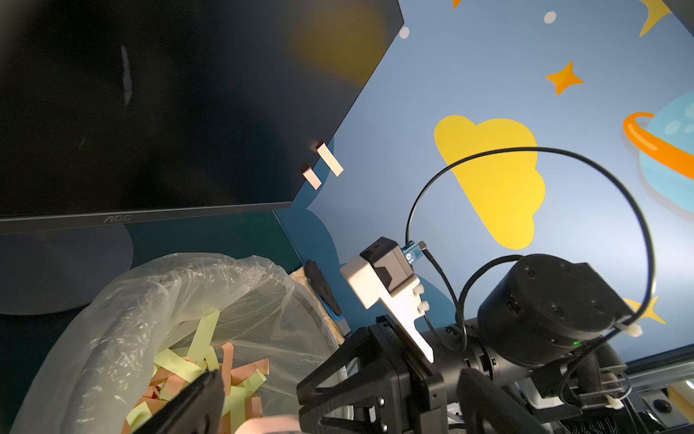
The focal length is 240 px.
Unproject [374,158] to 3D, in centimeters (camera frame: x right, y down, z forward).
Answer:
(9.2, -20.6, 69.4)

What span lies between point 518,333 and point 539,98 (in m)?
0.585

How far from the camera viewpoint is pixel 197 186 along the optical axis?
293mm

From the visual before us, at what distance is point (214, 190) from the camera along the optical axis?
12.50 inches

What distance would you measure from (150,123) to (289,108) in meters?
0.159

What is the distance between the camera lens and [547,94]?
1.723 feet

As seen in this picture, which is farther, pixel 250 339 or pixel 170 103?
pixel 250 339

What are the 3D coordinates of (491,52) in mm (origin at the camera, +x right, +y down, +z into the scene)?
(337, -386, 549)

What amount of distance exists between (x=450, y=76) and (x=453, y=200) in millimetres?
280

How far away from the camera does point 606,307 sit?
15.9cm

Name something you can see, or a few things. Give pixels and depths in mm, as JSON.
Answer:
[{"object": "bin", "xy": [132, 301], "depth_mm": 168}]

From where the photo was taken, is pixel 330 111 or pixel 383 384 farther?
pixel 330 111

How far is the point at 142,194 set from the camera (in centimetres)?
24.8

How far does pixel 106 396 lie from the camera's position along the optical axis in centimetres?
13.3

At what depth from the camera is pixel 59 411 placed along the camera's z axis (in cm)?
12.4

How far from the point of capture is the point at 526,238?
58.5 centimetres

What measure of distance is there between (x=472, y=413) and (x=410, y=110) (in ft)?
2.211

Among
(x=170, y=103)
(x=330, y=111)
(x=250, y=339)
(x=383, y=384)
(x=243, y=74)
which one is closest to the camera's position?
(x=383, y=384)
